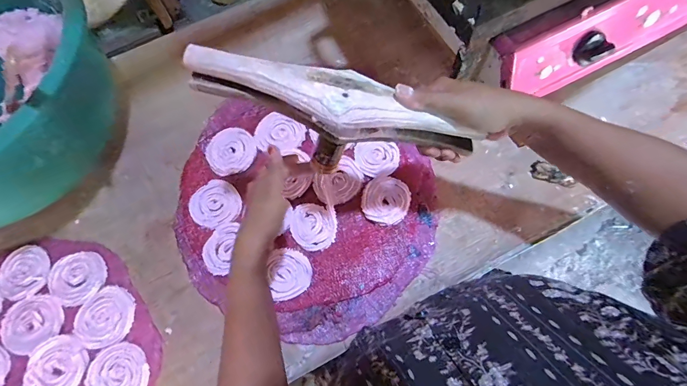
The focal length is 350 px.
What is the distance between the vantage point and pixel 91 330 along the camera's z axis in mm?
480

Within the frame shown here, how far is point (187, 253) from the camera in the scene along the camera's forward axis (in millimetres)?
518

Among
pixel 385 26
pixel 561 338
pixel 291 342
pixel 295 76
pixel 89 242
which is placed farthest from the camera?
pixel 385 26

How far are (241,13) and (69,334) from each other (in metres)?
0.61

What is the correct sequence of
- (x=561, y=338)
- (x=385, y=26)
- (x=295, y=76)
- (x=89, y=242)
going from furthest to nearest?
(x=385, y=26) → (x=89, y=242) → (x=295, y=76) → (x=561, y=338)

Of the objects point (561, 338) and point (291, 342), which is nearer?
point (561, 338)

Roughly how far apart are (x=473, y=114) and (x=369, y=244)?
9.57 inches

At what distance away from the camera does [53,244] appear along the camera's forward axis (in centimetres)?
53.4

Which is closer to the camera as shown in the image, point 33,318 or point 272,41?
point 33,318

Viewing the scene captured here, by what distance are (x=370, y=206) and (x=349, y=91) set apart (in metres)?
0.23

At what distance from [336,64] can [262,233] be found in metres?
0.39

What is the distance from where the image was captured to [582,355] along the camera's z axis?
0.24m

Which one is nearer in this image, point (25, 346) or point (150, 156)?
point (25, 346)

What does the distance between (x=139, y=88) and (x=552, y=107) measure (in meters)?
0.65

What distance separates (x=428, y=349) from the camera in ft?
0.99

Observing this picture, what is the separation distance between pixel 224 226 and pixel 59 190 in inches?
9.82

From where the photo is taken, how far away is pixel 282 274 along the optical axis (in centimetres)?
49.6

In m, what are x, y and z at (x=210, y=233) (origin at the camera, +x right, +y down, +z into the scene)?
(-0.197, 0.061, 0.523)

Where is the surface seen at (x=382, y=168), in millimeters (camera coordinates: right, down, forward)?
(60, -38, 541)

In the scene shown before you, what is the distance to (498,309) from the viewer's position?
11.96 inches

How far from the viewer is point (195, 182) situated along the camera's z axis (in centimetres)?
54.9

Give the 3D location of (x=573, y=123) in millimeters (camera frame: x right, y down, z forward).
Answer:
(218, -65, 334)

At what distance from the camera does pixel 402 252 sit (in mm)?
504
